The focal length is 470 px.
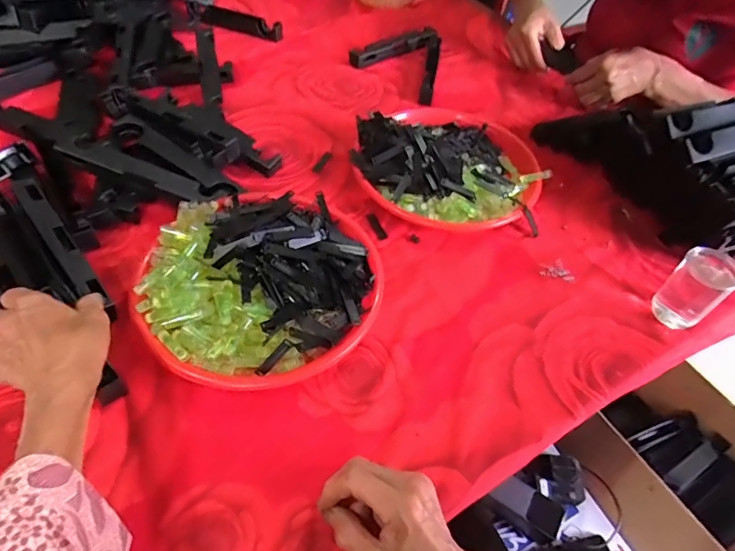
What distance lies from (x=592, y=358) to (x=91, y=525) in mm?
466

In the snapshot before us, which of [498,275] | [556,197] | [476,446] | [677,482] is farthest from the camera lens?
[677,482]

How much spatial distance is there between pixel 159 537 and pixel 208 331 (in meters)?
0.17

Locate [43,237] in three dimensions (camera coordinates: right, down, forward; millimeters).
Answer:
(-334, -39, 488)

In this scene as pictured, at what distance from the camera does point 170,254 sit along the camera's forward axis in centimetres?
50.6

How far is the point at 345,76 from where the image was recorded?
0.82 meters

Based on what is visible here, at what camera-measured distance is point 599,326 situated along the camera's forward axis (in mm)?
531

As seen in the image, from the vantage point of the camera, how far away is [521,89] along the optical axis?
31.99 inches

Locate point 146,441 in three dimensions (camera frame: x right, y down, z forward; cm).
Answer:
(-19.5, 14.6, 41.7)

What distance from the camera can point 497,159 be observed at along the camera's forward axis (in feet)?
2.22

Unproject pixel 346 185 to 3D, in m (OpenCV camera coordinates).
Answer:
(-0.028, -0.118, 0.622)

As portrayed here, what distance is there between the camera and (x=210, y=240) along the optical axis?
0.49 m

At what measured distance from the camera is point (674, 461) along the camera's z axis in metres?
0.93

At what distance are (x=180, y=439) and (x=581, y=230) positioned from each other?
529 mm

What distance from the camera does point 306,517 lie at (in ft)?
1.25

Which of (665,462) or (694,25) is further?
(665,462)

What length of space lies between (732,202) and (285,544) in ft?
1.98

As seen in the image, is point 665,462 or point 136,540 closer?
point 136,540

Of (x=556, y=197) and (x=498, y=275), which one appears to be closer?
(x=498, y=275)

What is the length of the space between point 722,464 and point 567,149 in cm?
67.3

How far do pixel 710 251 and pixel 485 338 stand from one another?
26.7 centimetres

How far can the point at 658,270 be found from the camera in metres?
0.60

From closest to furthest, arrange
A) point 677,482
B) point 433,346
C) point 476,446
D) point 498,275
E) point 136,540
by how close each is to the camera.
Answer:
point 136,540 → point 476,446 → point 433,346 → point 498,275 → point 677,482
